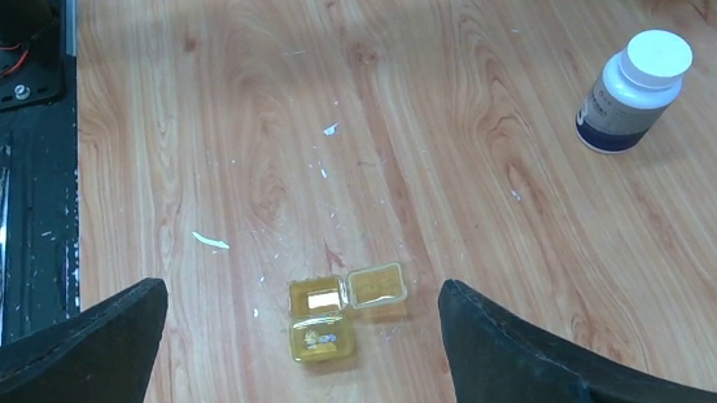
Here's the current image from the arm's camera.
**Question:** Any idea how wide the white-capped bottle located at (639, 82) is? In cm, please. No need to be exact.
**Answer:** 5 cm

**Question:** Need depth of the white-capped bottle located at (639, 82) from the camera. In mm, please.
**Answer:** 328 mm

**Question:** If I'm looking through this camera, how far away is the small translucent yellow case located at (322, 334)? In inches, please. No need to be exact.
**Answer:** 13 in

